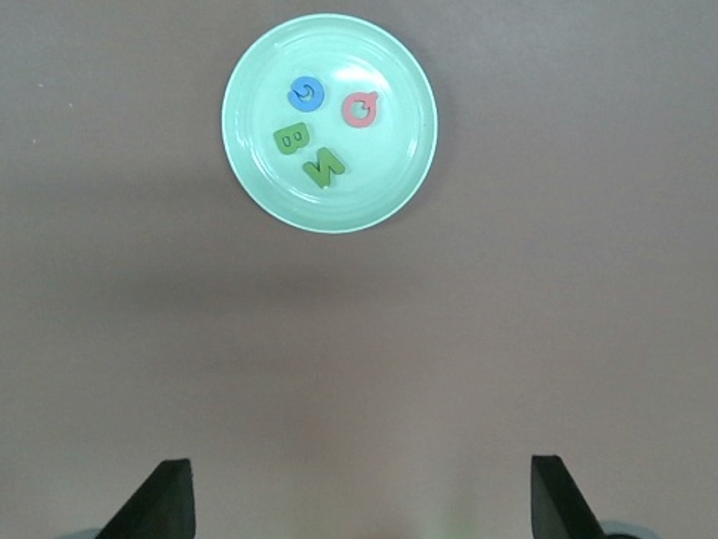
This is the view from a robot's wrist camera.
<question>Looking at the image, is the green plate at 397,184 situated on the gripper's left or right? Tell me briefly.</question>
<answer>Pretty sure it's right.</answer>
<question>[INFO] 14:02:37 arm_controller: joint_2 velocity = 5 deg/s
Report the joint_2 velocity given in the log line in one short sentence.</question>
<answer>The joint_2 velocity is 5 deg/s.</answer>
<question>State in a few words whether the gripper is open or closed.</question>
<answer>The gripper is open</answer>
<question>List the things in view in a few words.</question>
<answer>Plate, four toy letters, gripper fingers</answer>
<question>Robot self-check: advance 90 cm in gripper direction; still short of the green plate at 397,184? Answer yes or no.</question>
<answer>no</answer>
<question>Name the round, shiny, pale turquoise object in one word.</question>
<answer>Plate</answer>
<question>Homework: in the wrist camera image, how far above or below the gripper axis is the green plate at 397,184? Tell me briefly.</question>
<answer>About 8.5 cm up.</answer>
